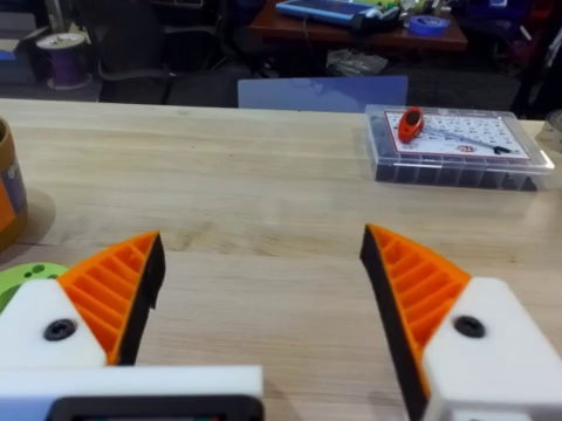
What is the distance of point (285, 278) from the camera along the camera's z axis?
0.381 m

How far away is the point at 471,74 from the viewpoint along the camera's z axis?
2.845 m

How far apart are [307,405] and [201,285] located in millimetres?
133

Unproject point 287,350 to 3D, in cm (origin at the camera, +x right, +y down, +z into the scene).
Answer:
(0.4, 10.6, 32.6)

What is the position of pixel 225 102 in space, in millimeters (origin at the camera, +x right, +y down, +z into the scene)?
(-206, -399, 1561)

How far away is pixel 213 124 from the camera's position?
600 mm

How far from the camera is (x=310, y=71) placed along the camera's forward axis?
5.094ft

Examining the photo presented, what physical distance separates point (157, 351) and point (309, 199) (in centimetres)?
23.0

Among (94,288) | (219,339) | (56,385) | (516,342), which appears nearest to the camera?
(56,385)

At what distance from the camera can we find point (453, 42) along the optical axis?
1.236 metres

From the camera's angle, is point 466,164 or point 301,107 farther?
point 301,107

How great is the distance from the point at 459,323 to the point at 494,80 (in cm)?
309.2

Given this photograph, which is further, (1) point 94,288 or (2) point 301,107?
(2) point 301,107

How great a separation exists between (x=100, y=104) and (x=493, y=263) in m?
0.562

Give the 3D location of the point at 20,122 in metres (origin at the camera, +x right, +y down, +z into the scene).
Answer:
(-0.366, -0.124, 0.581)

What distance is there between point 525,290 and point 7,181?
0.467 metres

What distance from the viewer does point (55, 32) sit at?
2697 mm

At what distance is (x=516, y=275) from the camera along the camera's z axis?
39.8cm

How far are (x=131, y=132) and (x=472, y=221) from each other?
0.435m

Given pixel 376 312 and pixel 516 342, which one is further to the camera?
pixel 376 312

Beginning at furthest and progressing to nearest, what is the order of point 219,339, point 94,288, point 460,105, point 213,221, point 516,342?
point 460,105 > point 213,221 > point 219,339 > point 94,288 > point 516,342

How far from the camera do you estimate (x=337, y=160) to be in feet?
1.760

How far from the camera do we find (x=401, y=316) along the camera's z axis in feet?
0.420
